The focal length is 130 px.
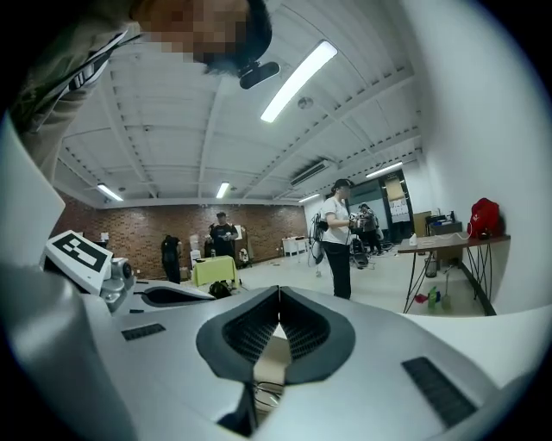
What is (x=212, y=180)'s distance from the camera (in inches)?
140.25

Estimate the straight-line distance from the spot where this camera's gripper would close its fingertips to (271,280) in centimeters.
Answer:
306.1

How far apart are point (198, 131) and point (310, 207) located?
4.35 meters

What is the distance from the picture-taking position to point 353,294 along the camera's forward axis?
163.8 cm

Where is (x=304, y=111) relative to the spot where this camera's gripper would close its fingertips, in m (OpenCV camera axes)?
(0.412, -1.915, 1.639)

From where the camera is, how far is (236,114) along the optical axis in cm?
162.7

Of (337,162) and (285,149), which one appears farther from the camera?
(337,162)

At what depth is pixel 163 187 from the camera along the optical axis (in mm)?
3172

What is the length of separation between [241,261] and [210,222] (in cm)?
178.1

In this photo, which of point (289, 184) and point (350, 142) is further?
point (289, 184)

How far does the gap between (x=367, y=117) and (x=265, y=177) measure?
2.90m

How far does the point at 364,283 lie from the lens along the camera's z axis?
6.018 feet

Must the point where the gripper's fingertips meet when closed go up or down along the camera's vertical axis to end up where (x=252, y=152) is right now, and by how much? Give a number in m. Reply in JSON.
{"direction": "up", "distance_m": 1.673}

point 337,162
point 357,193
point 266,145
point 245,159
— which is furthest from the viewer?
point 357,193

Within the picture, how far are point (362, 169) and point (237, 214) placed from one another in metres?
4.84

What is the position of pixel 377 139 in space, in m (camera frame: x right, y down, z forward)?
(2.422, -2.082, 2.446)

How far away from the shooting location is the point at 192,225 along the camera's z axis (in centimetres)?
401.2

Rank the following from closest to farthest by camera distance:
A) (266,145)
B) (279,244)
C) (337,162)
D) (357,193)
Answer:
1. (266,145)
2. (337,162)
3. (357,193)
4. (279,244)

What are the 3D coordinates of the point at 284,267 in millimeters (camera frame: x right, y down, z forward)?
(143, 1332, 3849)

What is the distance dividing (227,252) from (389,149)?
183.93 inches

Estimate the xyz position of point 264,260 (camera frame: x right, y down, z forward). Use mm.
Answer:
(-597, 1457, 5019)

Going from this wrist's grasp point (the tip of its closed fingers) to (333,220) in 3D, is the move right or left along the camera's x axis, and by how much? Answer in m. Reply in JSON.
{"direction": "right", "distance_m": 0.601}

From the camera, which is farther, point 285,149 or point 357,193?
point 357,193

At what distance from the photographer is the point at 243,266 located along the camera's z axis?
4.46 metres

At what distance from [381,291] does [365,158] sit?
3.30 metres

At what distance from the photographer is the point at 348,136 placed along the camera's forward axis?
238.9 centimetres

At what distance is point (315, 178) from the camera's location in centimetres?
393.3
